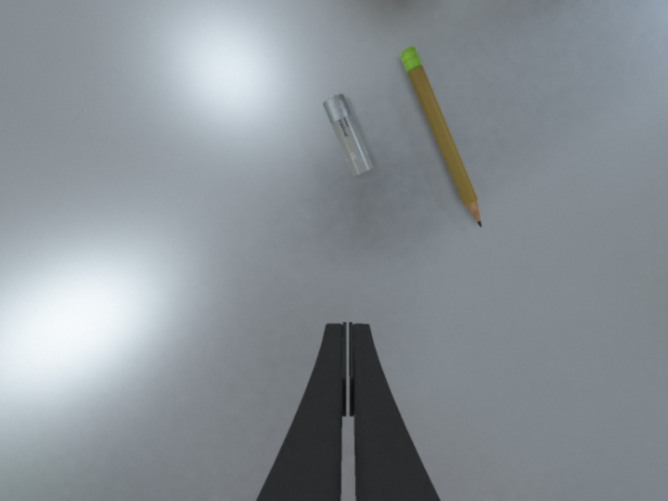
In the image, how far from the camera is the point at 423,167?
244 mm

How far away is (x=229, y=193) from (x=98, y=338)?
0.174 meters

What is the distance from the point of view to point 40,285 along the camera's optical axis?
294 mm

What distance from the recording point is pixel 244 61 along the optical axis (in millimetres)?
235

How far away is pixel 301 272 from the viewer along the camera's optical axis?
273 millimetres

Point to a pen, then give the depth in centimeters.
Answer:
[440,130], 22.8 centimeters

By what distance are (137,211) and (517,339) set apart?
0.301m

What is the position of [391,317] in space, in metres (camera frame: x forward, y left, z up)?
(0.277, -0.044, -0.052)

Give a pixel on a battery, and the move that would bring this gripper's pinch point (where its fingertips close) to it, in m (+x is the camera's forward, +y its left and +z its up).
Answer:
(347, 134), offset (0.083, -0.003, 0.109)

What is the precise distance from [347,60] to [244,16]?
0.070 m

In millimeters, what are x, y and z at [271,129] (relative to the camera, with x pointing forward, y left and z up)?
(245, 42, 82)

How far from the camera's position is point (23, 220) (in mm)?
279

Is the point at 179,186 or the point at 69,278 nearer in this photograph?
the point at 179,186

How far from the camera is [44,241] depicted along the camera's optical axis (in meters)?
0.283

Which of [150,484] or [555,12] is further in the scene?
[150,484]

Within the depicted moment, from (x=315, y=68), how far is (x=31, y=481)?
0.467 metres

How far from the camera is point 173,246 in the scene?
0.903 ft

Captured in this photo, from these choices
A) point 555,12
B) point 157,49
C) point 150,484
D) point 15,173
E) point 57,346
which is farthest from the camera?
point 150,484

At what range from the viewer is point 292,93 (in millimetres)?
238
